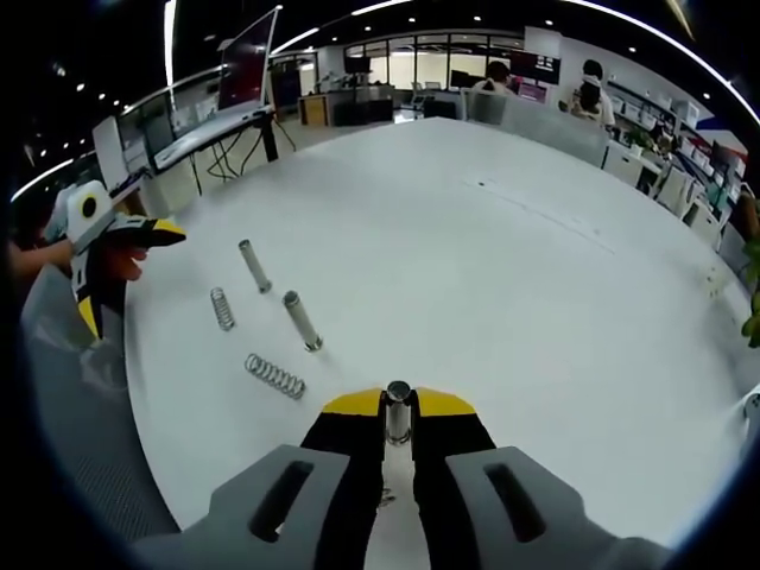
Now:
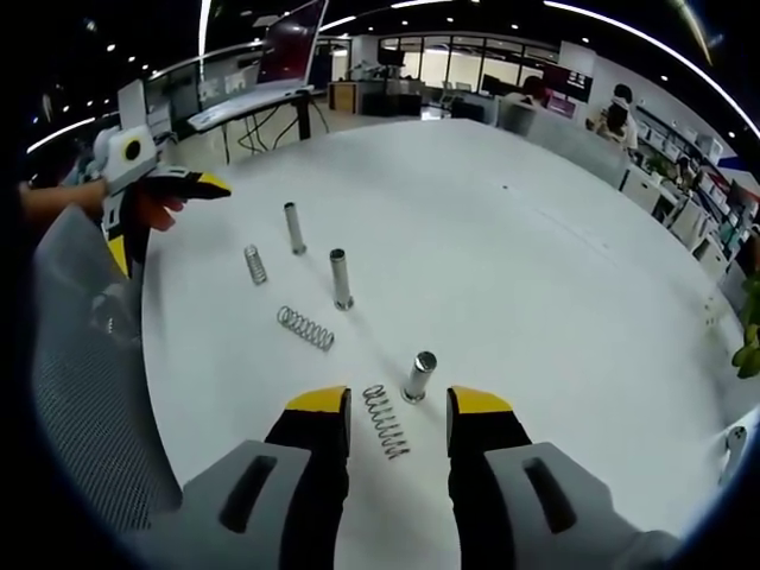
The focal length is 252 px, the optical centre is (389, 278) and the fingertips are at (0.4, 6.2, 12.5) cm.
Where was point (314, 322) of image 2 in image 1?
[282, 369]
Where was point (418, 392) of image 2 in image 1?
[400, 435]
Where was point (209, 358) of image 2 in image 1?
[189, 411]
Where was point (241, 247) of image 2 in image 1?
[208, 290]
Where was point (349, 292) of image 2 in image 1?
[315, 332]
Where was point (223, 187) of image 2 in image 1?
[178, 231]
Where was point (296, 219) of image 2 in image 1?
[254, 256]
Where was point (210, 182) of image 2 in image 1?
[164, 228]
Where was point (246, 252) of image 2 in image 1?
[212, 295]
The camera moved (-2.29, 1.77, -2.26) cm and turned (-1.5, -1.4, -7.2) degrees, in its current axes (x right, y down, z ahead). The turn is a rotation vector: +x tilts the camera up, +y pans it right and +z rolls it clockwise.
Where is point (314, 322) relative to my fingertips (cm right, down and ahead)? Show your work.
Same point in image 1: (282, 369)
Lens distortion: too large to triangulate
Depth by eye ~ 19.5 cm
Right of the camera ~ -6.1 cm
Down from the camera ~ 3.5 cm
Offset = (right, down, depth) - fingertips = (-6.1, 3.5, 19.5) - (0.4, 6.2, 12.5) = (-6.5, -2.7, 7.0) cm
Would closing now pinch that exact spot? no
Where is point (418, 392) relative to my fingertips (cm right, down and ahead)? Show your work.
Same point in image 1: (400, 435)
Lens distortion: too large to triangulate
Depth by eye ~ 15.4 cm
Right of the camera ~ 1.9 cm
Down from the camera ~ 7.5 cm
Offset = (right, down, depth) - fingertips = (1.9, 7.5, 15.4) - (0.4, 6.2, 12.5) = (1.5, 1.3, 2.9) cm
Would closing now pinch that exact spot? no
